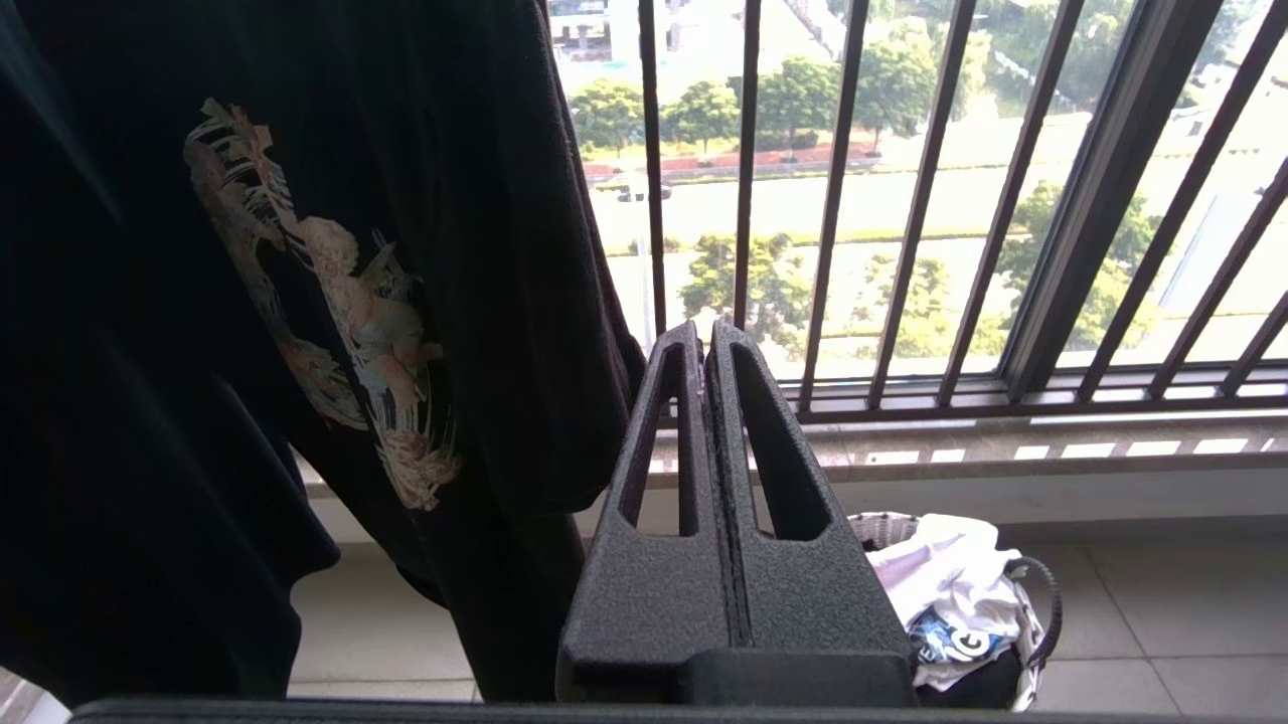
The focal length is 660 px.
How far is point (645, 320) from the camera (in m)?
1.103
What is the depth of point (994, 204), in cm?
96.5
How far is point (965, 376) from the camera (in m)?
1.239
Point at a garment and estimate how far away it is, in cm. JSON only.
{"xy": [941, 571], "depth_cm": 91.4}
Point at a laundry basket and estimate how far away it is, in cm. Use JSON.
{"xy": [882, 529], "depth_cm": 101.1}
